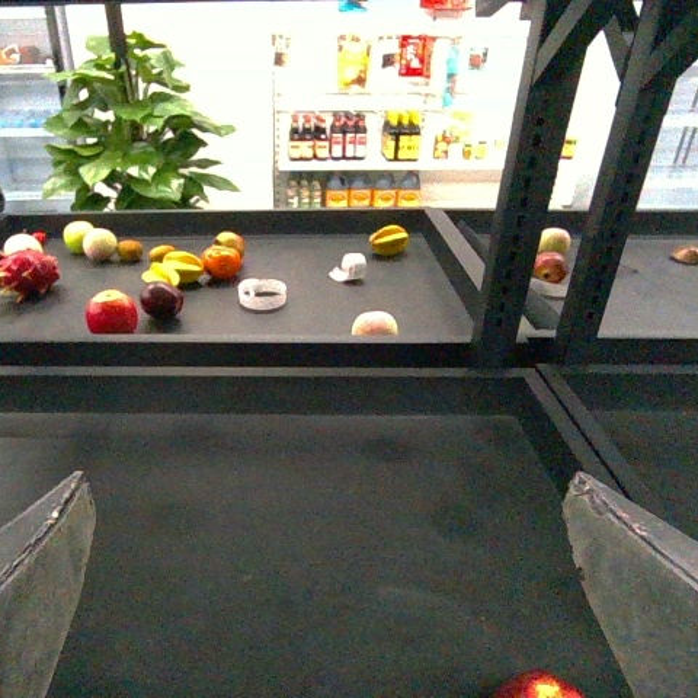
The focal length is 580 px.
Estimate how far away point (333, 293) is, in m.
1.23
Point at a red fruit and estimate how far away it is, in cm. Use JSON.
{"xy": [26, 272], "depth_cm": 126.5}
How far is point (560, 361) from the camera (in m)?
0.88
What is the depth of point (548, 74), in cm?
62.9
